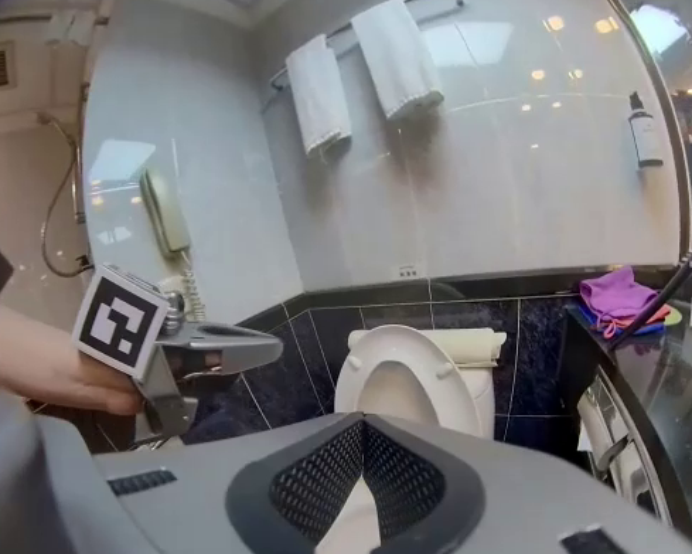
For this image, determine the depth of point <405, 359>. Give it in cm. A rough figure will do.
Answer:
40 cm
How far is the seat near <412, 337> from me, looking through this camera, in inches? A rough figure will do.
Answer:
16 in
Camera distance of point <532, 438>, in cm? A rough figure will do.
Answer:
44 cm
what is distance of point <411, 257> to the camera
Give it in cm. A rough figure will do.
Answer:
55 cm
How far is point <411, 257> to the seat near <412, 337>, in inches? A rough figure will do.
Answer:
9 in
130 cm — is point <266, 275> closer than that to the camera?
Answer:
yes
